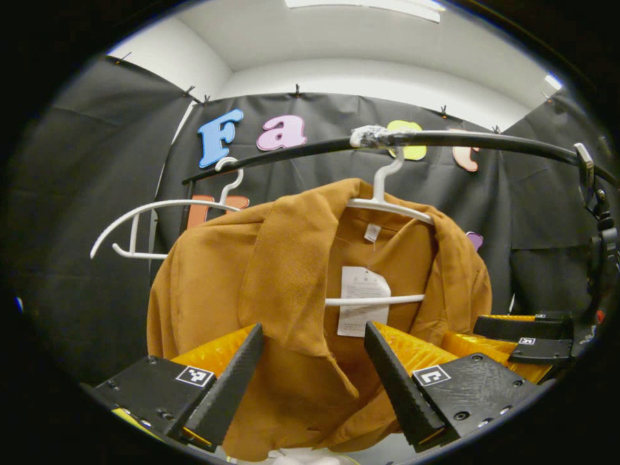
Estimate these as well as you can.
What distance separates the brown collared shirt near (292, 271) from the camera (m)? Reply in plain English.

The estimated depth of the brown collared shirt near (292, 271) from the camera is 0.133 m.

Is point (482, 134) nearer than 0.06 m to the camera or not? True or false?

False

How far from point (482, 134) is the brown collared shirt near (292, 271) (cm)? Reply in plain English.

From the brown collared shirt near (292, 271) to point (482, 134) it is 21.0 cm.

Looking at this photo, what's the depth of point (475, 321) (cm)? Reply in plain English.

Point (475, 321) appears at a camera distance of 14.8 cm.

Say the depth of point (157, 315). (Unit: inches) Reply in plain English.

Point (157, 315) is at a depth of 4.9 in.

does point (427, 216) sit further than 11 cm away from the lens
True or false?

True

